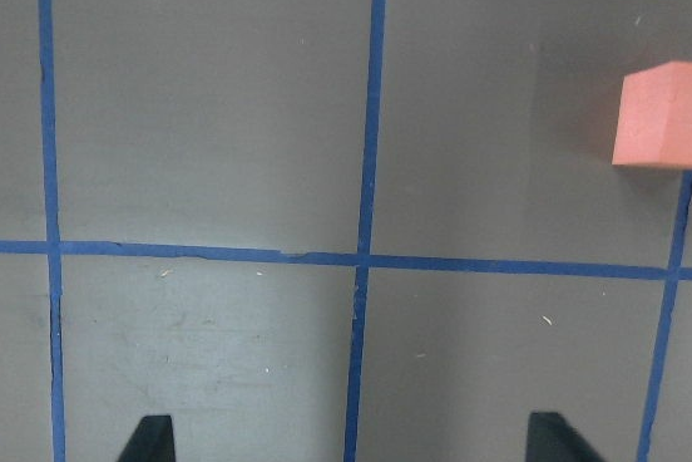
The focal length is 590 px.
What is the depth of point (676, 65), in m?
0.371
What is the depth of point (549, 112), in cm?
43.2
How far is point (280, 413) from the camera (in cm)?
47.8
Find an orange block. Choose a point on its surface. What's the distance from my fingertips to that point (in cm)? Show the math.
Where the fingertips would meet: pixel (349, 425), depth ≈ 15.9 cm
Orange block: pixel (660, 116), depth ≈ 38.3 cm
Ahead = object depth - fingertip depth = 38.3 - 15.9 = 22.4 cm
Right of the fingertips ≈ 21.9 cm
Down from the fingertips ≈ -14.8 cm
Total distance = √(ahead² + right² + down²) = √(22.4² + 21.9² + (-14.8)²) = 34.6 cm
